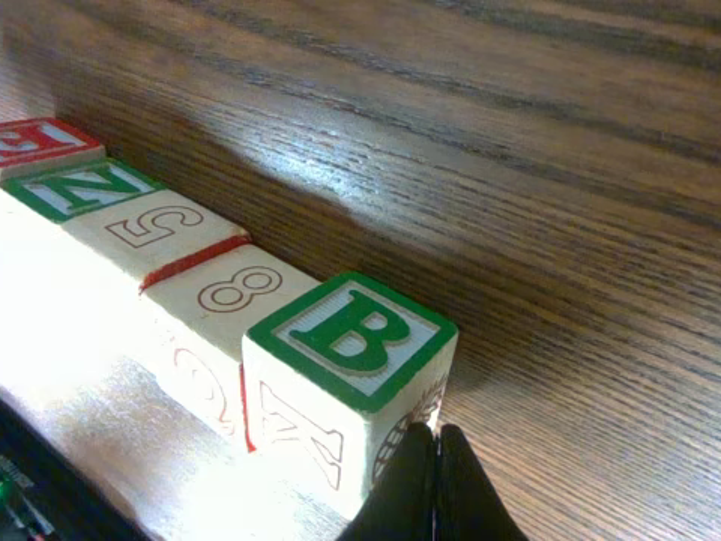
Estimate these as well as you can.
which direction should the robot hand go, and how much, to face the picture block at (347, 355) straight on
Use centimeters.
left 1.4, up 2.2
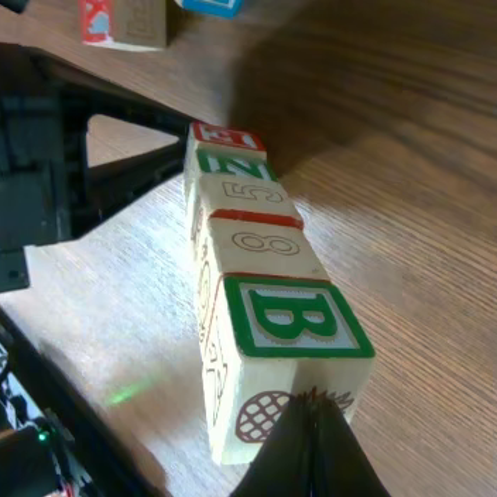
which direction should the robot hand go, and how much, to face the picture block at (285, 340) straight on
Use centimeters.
left 0.4, up 1.6
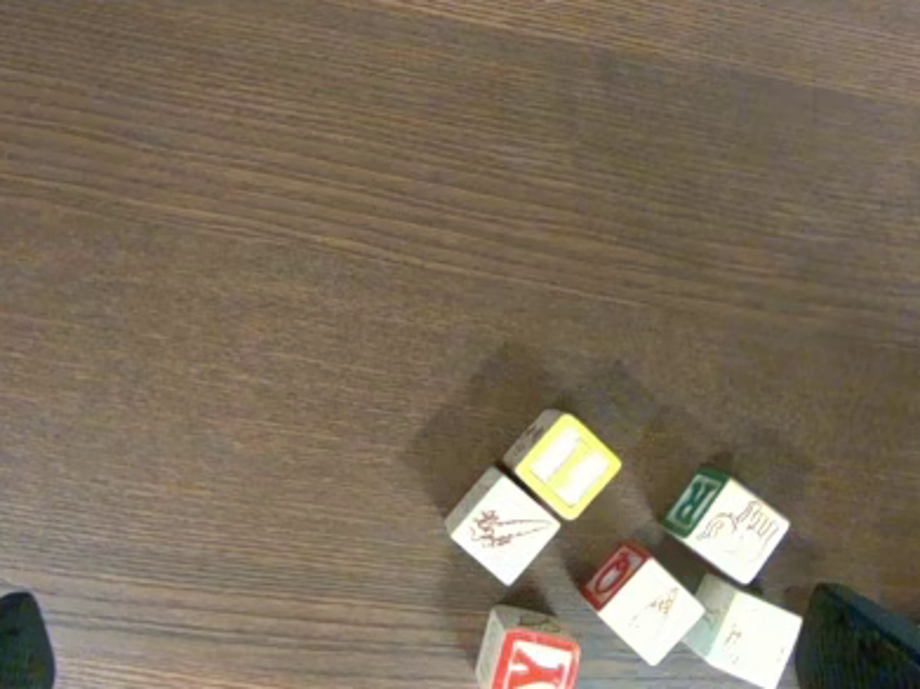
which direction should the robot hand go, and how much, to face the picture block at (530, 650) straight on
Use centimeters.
right 3.7, down 14.9
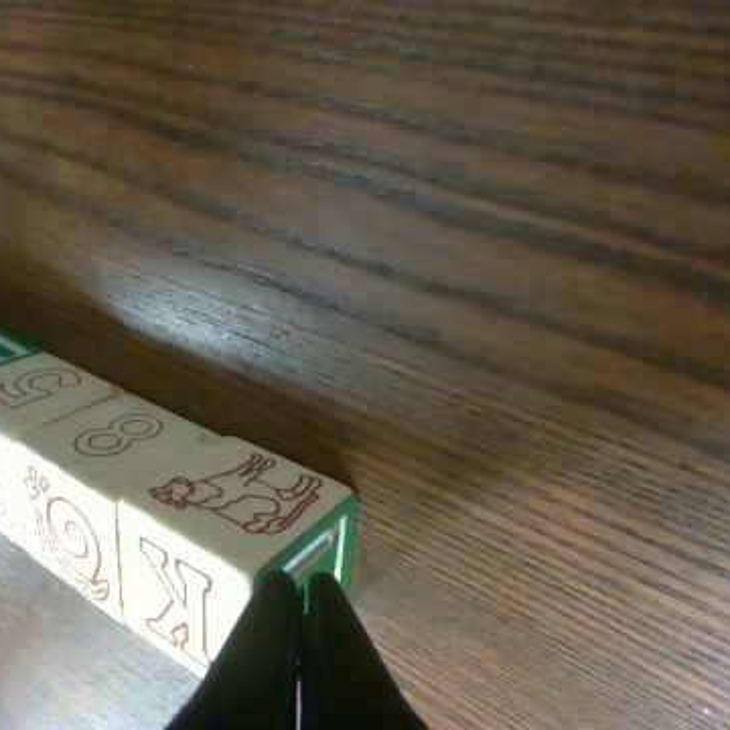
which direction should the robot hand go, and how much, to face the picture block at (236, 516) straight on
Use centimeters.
left 1.0, up 0.3
